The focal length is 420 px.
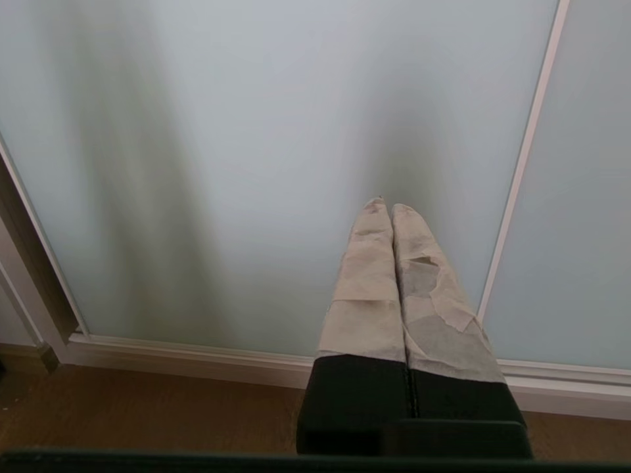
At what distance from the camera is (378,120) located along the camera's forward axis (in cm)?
58.9

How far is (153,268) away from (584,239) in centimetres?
76.5

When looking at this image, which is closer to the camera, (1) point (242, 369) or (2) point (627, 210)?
(2) point (627, 210)

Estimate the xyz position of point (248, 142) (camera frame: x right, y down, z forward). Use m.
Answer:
(-0.098, -0.141, 0.644)

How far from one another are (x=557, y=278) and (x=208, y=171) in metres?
0.607

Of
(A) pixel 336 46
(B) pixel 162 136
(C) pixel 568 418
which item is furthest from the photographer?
(C) pixel 568 418

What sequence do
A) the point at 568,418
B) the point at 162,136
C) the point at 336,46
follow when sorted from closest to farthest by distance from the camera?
1. the point at 336,46
2. the point at 162,136
3. the point at 568,418

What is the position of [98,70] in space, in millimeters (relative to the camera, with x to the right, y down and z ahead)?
(-304, -234, 622)

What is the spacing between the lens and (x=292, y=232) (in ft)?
2.386

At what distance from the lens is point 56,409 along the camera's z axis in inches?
37.56

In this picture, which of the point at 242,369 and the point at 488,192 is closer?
the point at 488,192

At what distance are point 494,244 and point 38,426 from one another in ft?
3.226

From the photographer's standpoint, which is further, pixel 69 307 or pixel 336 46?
pixel 69 307

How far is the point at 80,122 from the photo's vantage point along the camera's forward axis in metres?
0.676

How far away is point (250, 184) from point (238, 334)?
370 mm

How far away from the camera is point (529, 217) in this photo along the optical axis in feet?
2.081

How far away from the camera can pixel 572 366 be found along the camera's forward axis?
80.0 cm

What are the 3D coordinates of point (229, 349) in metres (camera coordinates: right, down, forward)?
(-0.186, 0.249, 0.945)

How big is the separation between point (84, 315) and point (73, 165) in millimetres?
389

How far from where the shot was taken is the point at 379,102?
22.62 inches

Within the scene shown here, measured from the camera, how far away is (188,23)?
0.562 meters

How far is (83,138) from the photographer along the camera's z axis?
693 mm

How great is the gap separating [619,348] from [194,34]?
2.947 ft
